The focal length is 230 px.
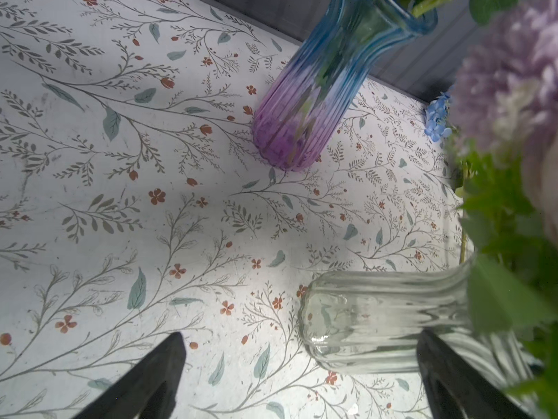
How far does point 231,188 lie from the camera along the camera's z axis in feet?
1.002

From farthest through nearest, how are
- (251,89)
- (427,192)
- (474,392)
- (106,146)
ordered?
(427,192)
(251,89)
(106,146)
(474,392)

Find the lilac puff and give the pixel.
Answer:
(544, 65)

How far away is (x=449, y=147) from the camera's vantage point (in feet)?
1.854

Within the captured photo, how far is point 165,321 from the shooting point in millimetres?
234

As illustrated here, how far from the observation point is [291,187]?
341 millimetres

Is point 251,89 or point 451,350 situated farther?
point 251,89

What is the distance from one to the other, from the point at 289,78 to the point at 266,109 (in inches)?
1.83

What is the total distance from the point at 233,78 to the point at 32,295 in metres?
0.324

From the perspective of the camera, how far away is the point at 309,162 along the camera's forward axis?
333mm

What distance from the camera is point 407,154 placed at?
0.491 m

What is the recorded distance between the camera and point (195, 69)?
0.345 meters

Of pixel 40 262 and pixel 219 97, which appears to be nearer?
pixel 40 262

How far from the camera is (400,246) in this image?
38.9cm

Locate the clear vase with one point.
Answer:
(363, 318)

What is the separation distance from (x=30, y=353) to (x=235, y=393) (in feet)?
0.540

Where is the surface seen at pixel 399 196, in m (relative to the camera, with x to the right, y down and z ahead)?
(0.234, -0.024, 0.433)

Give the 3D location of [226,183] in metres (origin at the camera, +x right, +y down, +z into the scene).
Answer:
(-0.065, -0.031, 0.305)

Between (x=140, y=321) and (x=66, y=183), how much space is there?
14.1 centimetres
